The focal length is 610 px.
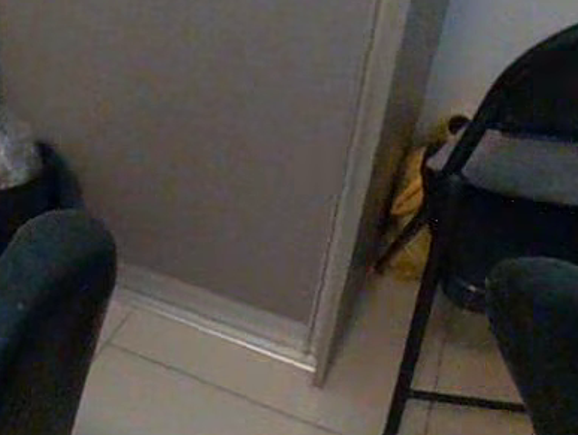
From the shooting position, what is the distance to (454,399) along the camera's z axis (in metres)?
1.00

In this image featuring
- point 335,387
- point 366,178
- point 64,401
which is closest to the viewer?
point 64,401

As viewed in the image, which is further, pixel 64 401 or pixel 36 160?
pixel 36 160

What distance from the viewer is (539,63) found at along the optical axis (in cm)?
55.9

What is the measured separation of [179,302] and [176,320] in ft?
0.11

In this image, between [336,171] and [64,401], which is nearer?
[64,401]

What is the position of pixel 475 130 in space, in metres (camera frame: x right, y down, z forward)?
(0.198, -0.092, 0.661)

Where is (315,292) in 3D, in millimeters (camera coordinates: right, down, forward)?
(41, 119, 974)

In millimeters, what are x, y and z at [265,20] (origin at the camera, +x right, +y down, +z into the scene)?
(-30, -241, 743)

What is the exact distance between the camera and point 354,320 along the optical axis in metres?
1.16

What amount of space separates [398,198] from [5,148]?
30.37 inches

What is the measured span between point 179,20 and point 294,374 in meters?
0.61

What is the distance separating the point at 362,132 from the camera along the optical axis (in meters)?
0.76

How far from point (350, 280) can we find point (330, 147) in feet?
0.74

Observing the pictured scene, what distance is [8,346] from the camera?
0.07 m

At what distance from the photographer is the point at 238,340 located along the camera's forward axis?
109.3cm

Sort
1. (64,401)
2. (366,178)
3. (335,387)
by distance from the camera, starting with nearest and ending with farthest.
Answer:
1. (64,401)
2. (366,178)
3. (335,387)

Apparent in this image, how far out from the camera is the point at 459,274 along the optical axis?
73.3 cm

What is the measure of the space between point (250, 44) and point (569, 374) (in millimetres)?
731

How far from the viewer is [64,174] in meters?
1.03

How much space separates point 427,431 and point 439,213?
1.372 feet

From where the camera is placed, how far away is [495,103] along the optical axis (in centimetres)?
61.8
